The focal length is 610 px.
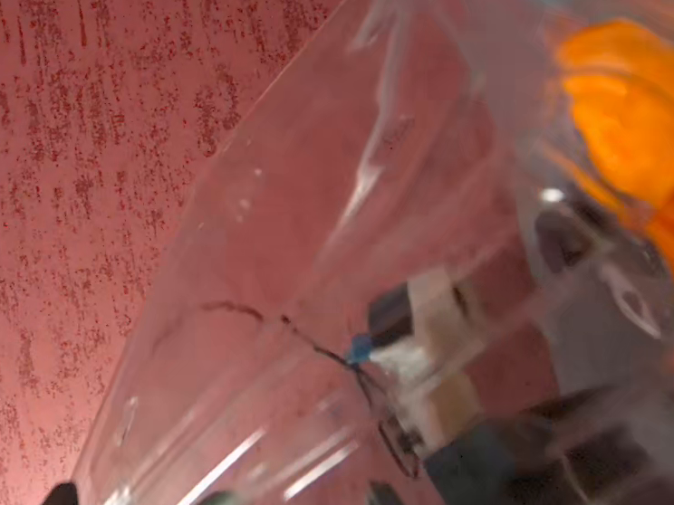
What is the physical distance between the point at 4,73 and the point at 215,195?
1.071 ft

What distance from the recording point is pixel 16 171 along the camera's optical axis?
2.310ft

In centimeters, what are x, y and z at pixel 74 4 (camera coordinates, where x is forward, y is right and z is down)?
(70.0, -33.2, -29.3)

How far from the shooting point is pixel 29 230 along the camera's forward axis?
706 mm

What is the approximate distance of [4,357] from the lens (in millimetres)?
708

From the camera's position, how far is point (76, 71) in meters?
0.702

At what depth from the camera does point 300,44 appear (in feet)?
2.326

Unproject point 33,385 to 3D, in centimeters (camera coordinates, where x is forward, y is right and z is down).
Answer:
(70.9, -37.0, 15.2)

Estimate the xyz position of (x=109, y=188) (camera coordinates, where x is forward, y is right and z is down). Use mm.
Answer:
(706, -280, -72)

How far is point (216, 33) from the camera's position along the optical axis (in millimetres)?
706

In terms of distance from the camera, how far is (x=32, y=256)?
0.706 metres

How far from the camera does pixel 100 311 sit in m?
0.709

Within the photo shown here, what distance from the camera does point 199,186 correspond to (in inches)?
27.78
